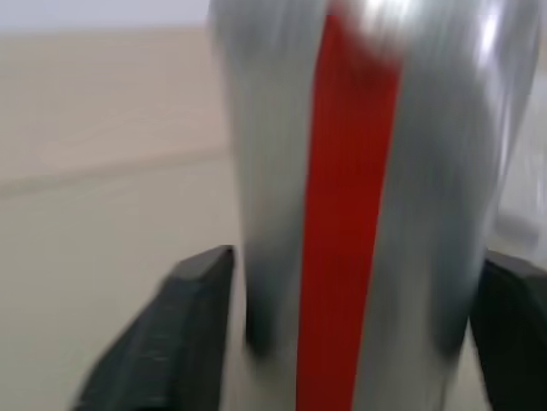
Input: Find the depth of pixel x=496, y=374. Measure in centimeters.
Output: 8
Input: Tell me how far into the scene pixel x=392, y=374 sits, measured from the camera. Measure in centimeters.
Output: 8
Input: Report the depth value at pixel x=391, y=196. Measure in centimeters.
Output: 6
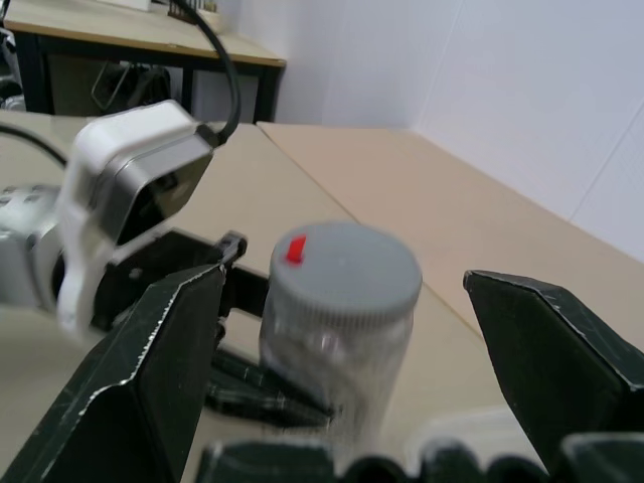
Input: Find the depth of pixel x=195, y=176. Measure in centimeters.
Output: 16
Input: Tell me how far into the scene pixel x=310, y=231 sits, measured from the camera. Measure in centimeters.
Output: 15
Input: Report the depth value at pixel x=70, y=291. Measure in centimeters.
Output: 16
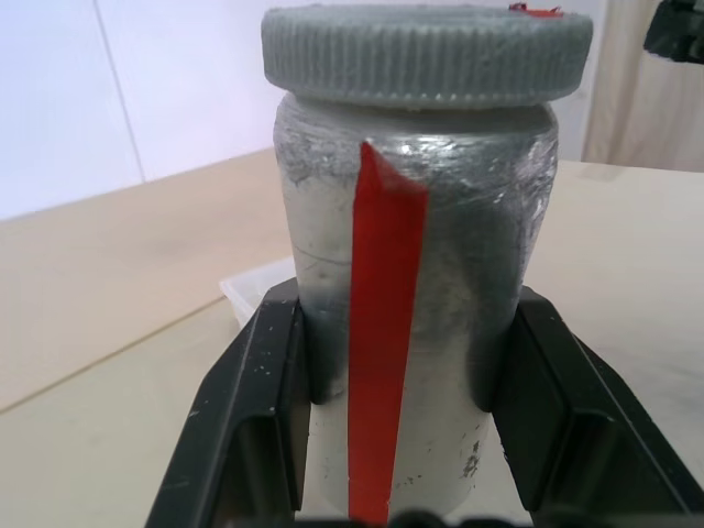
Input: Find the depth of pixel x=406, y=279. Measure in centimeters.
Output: 6
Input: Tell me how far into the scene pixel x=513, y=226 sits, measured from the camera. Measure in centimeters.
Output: 6
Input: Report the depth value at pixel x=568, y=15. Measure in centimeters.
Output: 6
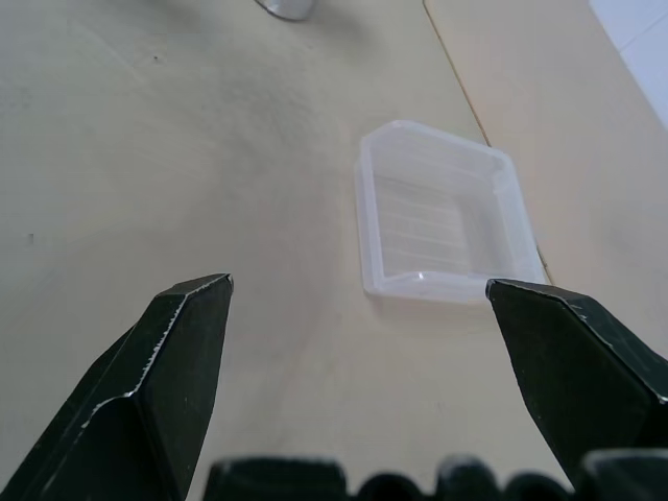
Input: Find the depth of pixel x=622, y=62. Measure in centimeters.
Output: 63
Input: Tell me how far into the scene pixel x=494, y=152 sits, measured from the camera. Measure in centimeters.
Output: 28
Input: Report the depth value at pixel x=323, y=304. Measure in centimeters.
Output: 22
